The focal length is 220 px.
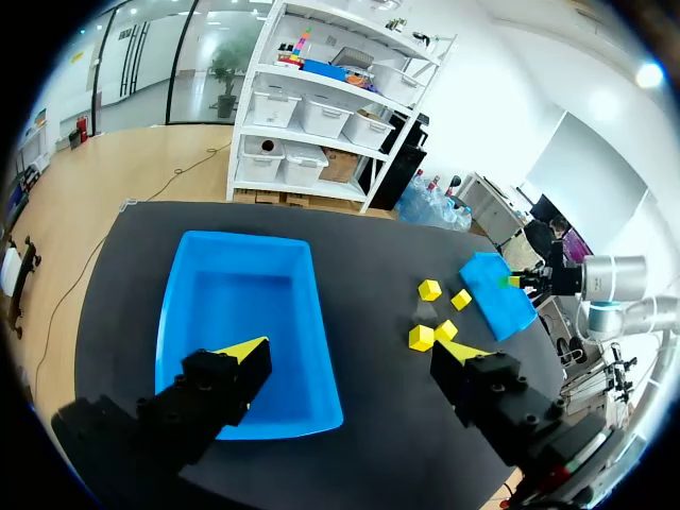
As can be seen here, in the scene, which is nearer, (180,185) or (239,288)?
(239,288)

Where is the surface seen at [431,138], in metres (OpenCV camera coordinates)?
(0.820, -1.221, 1.912)

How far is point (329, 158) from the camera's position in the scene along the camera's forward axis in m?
1.54

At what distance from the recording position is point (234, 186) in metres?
1.32

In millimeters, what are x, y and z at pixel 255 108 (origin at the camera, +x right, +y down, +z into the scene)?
(-562, -894, 1017)

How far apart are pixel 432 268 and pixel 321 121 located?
46.76 inches

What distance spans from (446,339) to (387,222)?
0.32m

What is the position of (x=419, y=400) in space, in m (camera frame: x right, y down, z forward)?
(0.101, 0.207, 0.272)

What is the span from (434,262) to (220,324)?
0.47 meters

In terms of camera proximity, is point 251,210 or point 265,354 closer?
point 265,354

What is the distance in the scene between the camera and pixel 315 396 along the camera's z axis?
212 millimetres

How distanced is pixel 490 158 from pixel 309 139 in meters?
2.31

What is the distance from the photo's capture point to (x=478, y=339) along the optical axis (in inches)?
15.95

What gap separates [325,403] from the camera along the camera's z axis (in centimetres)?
18.6

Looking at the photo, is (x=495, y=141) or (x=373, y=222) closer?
(x=373, y=222)

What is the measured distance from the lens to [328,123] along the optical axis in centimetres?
122.4

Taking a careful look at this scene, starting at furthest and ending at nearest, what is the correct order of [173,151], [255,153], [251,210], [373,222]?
[173,151] → [255,153] → [373,222] → [251,210]

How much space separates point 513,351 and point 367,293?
432 mm

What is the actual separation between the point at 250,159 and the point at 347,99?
92.7cm

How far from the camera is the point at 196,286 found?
0.825 feet

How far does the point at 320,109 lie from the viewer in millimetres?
1129

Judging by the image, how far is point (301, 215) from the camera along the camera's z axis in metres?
0.43

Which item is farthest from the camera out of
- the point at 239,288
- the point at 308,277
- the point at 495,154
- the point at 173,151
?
the point at 495,154
